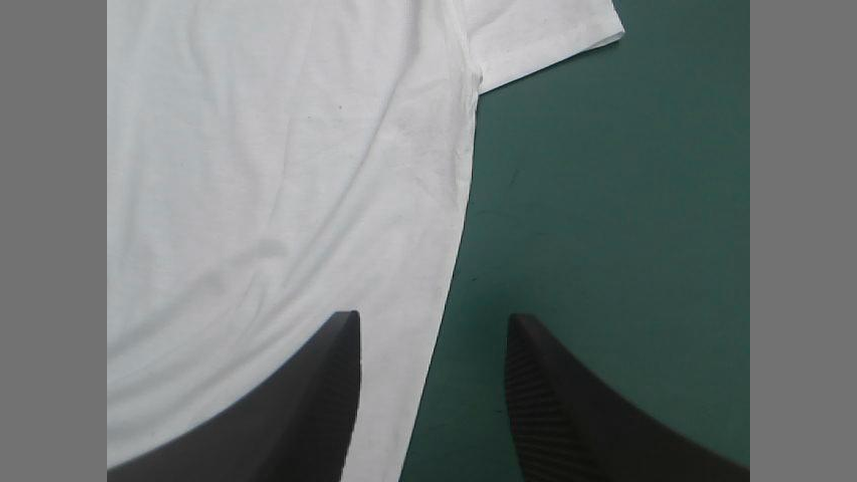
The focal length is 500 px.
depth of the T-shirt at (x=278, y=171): 39 centimeters
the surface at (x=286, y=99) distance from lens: 40 centimeters
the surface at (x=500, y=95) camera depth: 38 centimeters
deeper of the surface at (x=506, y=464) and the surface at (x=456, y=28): the surface at (x=456, y=28)
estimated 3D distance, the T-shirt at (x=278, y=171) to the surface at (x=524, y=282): 21 centimeters
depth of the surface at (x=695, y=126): 35 centimeters
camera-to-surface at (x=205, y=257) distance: 39 centimeters
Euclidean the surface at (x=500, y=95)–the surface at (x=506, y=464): 26 centimeters
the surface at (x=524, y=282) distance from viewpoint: 35 centimeters
